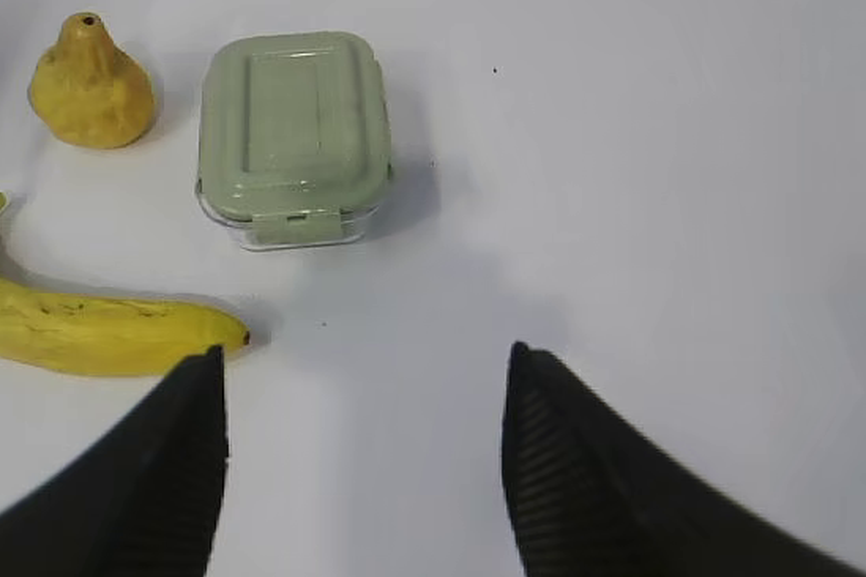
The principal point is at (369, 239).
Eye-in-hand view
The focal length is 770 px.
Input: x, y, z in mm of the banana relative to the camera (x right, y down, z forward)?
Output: [-142, 48, 388]
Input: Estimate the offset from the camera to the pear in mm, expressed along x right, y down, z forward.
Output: [-168, -87, 467]
